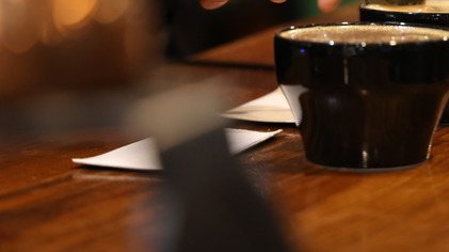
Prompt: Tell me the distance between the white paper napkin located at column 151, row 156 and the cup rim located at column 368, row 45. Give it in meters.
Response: Taking depth into account, the white paper napkin located at column 151, row 156 and the cup rim located at column 368, row 45 are 0.133m apart.

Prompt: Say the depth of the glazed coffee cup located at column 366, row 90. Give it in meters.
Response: The distance between the lens and the glazed coffee cup located at column 366, row 90 is 0.745m.

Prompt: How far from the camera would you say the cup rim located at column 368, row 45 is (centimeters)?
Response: The depth of the cup rim located at column 368, row 45 is 74.1cm.

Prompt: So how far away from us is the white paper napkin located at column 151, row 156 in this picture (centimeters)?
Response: From the viewpoint of this photo, the white paper napkin located at column 151, row 156 is 78.3cm away.

